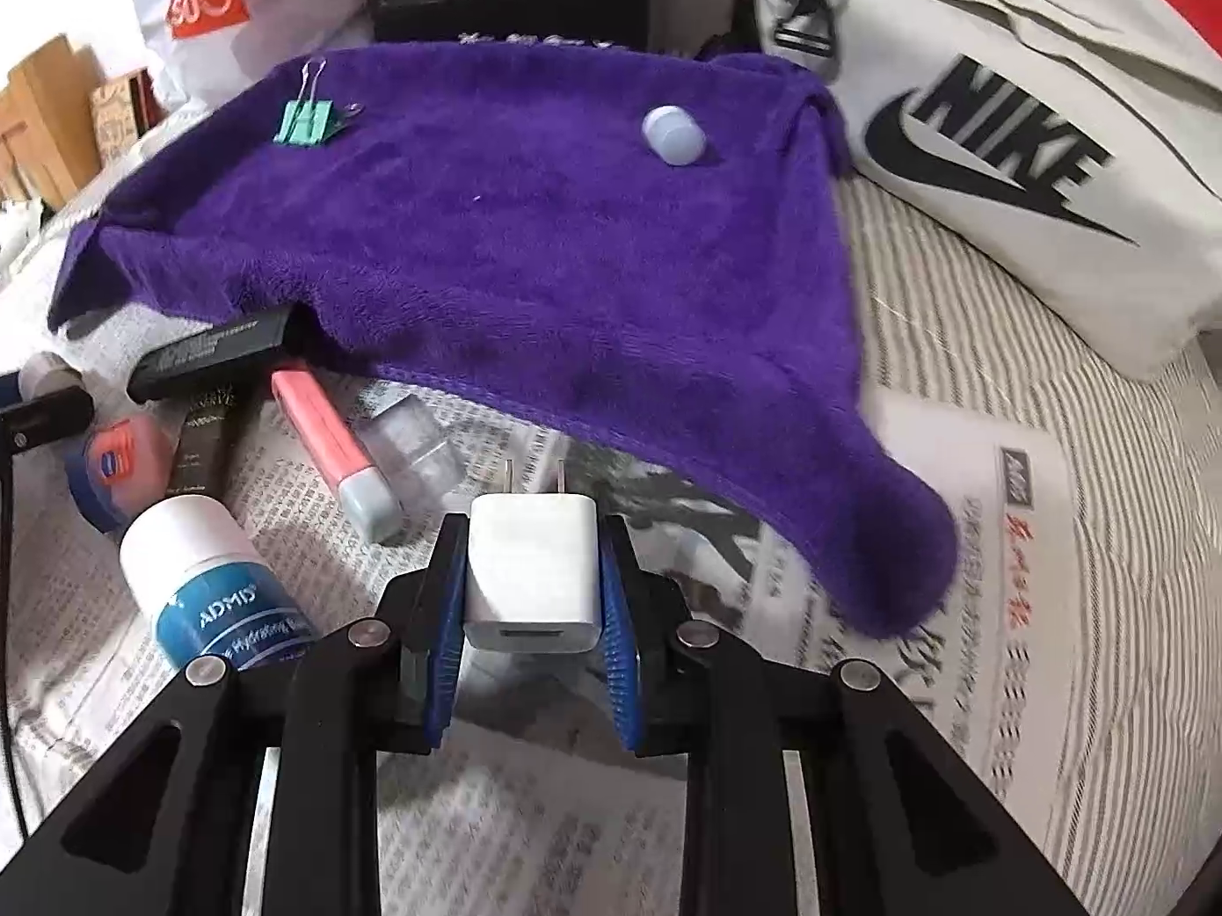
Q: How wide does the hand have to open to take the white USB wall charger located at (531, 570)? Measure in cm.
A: 2.5 cm
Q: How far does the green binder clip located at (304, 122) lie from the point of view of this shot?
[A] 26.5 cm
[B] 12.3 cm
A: [A]
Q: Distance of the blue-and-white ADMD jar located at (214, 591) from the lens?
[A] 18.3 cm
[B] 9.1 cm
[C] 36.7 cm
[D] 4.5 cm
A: [B]
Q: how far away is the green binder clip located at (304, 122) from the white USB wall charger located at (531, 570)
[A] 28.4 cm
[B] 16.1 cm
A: [A]
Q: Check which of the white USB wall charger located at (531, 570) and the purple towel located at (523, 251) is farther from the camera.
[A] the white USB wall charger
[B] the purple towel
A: [B]
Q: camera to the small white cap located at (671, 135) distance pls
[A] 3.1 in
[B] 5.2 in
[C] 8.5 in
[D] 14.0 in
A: [C]
